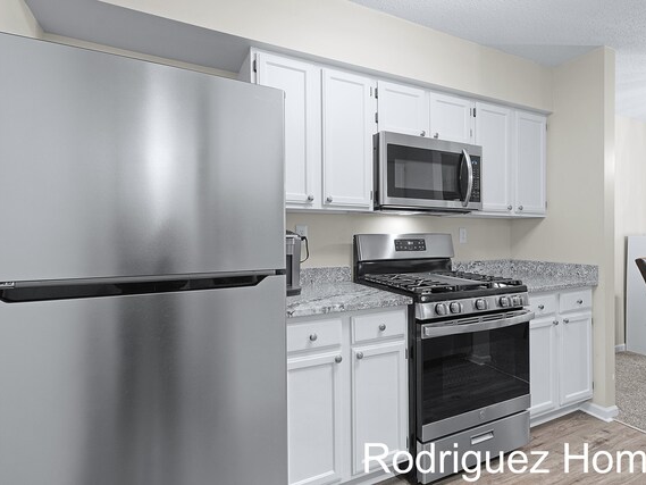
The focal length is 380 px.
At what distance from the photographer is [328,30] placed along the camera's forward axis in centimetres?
207

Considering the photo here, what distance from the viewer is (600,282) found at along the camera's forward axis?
8.37ft

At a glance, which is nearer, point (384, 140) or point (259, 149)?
point (259, 149)

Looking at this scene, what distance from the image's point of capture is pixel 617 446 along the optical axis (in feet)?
7.18

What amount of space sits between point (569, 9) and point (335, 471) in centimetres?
274

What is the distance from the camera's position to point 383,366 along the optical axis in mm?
1828

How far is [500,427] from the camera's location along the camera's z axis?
6.72 feet

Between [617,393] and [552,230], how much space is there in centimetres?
137

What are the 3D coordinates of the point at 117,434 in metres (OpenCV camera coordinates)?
(-0.58, 0.54, 1.09)

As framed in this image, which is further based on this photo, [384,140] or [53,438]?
[384,140]

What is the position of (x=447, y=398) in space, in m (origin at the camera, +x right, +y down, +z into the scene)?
(0.63, 0.78, 1.91)

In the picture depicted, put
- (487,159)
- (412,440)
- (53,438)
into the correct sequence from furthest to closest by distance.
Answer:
1. (487,159)
2. (412,440)
3. (53,438)

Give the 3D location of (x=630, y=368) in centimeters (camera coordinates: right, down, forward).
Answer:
(281, 115, 342)

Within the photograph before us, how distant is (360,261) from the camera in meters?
2.42

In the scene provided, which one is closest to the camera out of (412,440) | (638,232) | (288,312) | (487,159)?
(288,312)

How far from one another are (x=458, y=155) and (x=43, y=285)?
220 cm

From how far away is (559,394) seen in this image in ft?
7.90

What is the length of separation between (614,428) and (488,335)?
1236 mm

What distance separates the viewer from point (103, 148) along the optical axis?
106 cm

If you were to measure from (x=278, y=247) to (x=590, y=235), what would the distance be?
93.6 inches

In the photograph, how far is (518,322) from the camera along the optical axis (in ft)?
6.89

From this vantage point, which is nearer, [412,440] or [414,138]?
[412,440]

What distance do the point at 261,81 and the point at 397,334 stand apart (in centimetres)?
143
